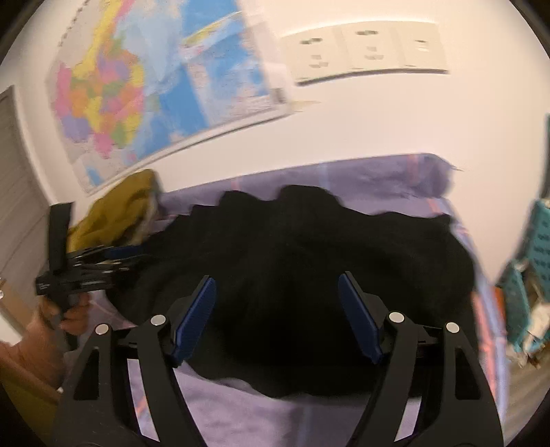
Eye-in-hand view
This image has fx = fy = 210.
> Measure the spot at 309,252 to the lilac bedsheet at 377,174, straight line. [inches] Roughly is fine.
about 8 inches
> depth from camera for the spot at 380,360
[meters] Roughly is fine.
about 0.06 meters
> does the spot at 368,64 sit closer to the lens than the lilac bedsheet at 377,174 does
yes
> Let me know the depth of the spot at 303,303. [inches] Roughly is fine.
about 6 inches
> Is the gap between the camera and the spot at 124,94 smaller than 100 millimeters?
no
